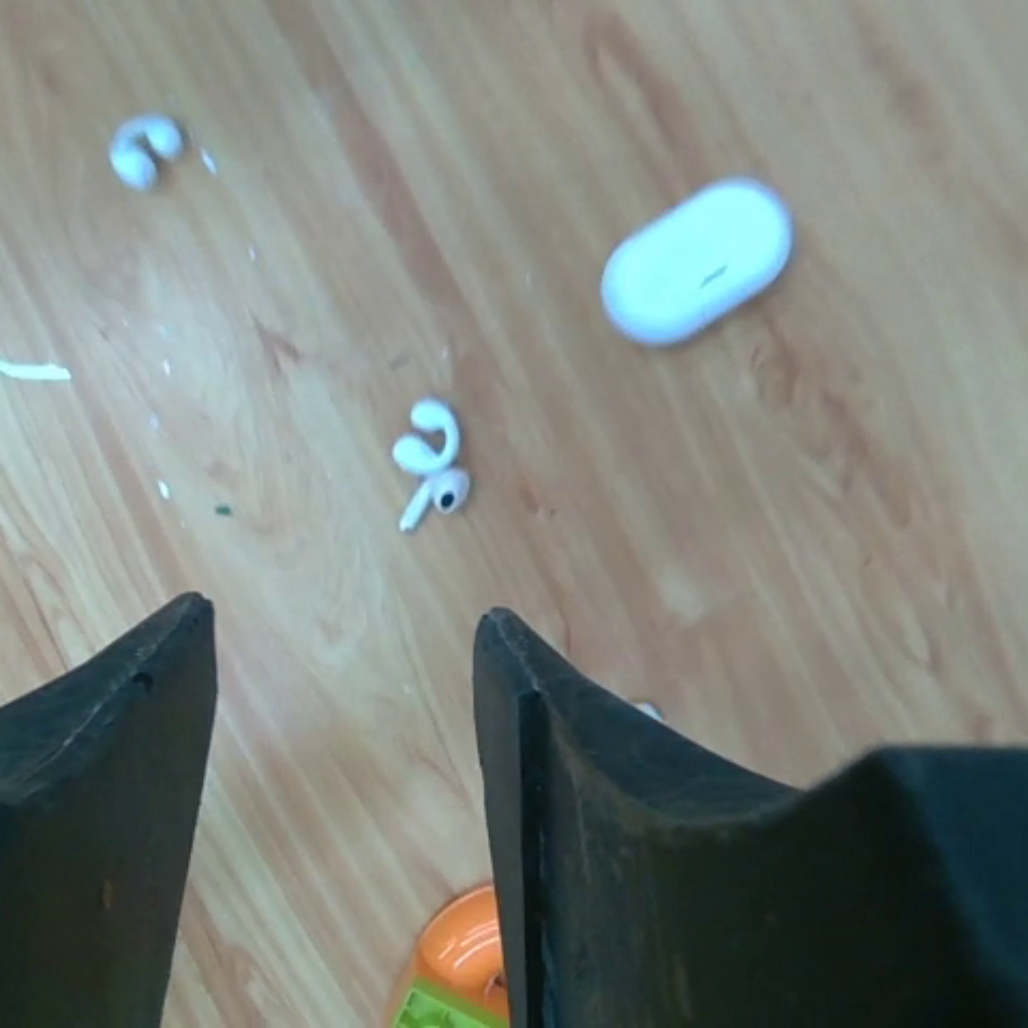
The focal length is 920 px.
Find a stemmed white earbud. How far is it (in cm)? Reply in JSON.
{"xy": [429, 461], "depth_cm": 33.3}
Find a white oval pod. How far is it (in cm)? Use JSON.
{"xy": [692, 266], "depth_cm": 30.9}
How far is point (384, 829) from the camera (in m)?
0.36
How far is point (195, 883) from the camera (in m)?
0.37
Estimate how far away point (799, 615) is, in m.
0.34
